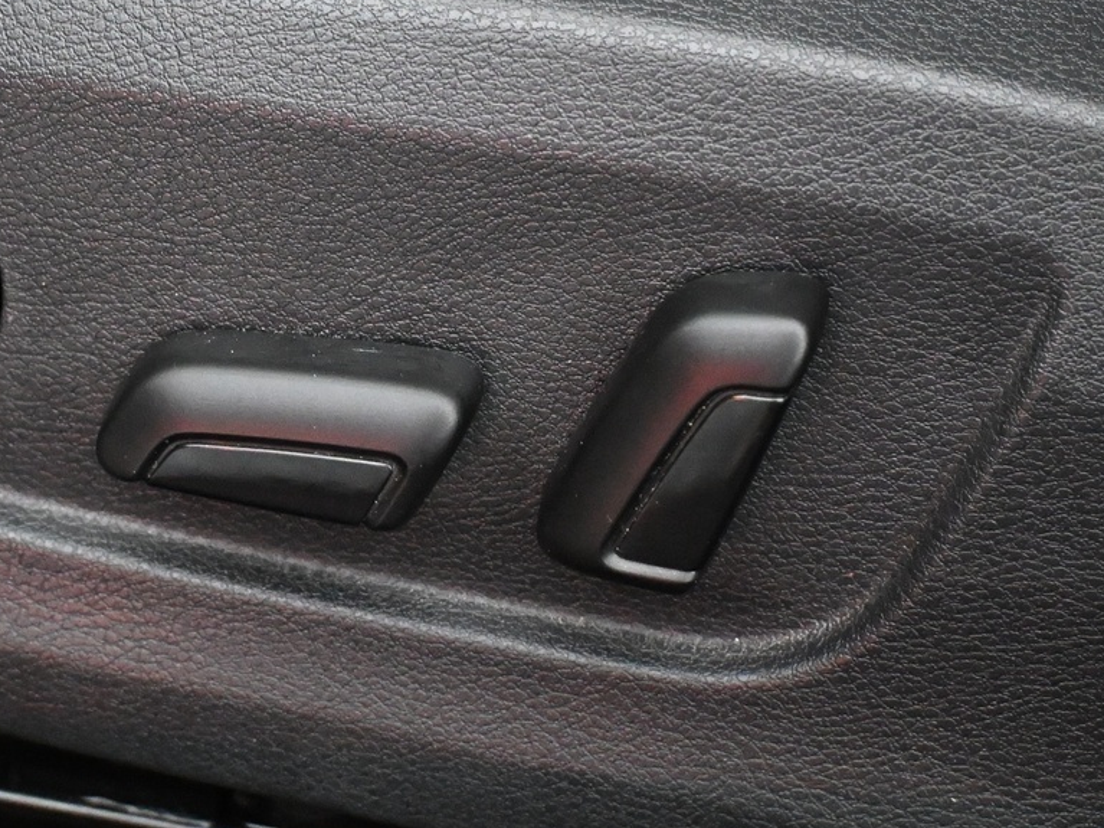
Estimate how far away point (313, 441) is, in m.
0.30
